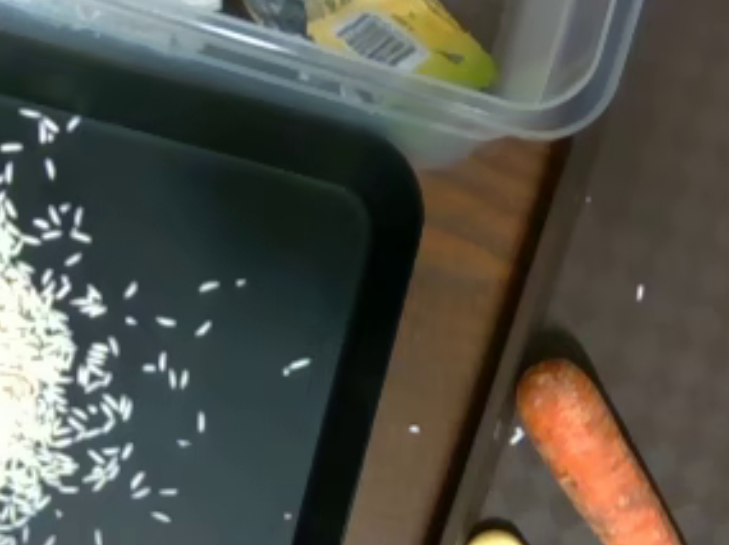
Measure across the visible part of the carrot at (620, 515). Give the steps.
Physical span ≈ 2.5 cm
Opposite edges: (593, 531), (656, 496)
Span in pixels = sqrt((656 - 593)^2 + (531 - 496)^2) = 72 px
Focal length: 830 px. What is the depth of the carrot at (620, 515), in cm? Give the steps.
Depth = focal length * physical span / span in pixels = 830 * 2.5 / 72 = 28.8 cm
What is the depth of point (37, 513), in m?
0.276
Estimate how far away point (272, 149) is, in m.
0.276
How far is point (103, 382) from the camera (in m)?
0.279
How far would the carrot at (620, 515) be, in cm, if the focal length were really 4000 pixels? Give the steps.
Depth = focal length * physical span / span in pixels = 4000 * 2.5 / 72 = 138.9 cm
